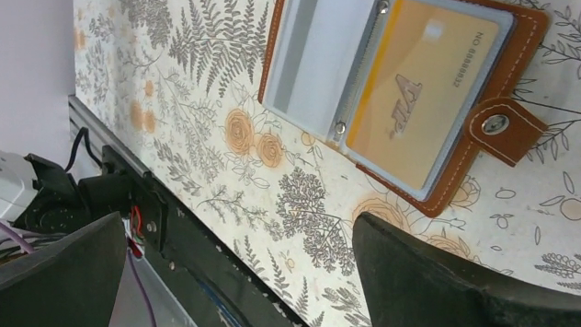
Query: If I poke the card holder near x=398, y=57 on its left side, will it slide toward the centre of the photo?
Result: no
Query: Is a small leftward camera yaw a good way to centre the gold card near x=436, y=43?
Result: no
